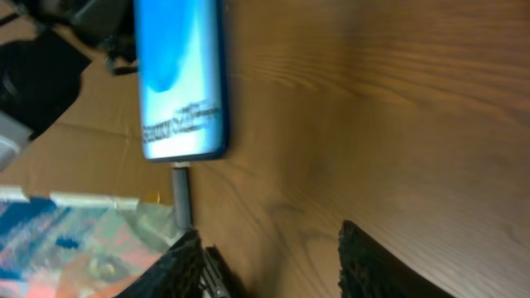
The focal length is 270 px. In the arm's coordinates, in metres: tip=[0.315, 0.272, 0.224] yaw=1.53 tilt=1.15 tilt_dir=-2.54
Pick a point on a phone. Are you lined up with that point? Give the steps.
Phone: at (179, 24)
Where the gripper would land if lowered straight down: (486, 254)
Error right in the image ≈ 0.004 m
Error up in the image ≈ 0.075 m
Image right, in the arm's axes = (cos(yaw), sin(yaw)) = (cos(1.53), sin(1.53)) = (0.041, 0.999)
Image up, in the arm's axes = (-sin(yaw), cos(yaw)) = (-0.999, 0.041)
Move = error right × image right + error up × image up = 0.004 × (0.041, 0.999) + 0.075 × (-0.999, 0.041) = (-0.075, 0.007) m
Goal = tip + move = (0.315, 0.272) + (-0.075, 0.007) = (0.240, 0.279) m
Distance to move = √((-0.075)² + 0.007²) = 0.075 m
Lined up (within 0.02 m)? 0.075 ≥ 0.02, so no
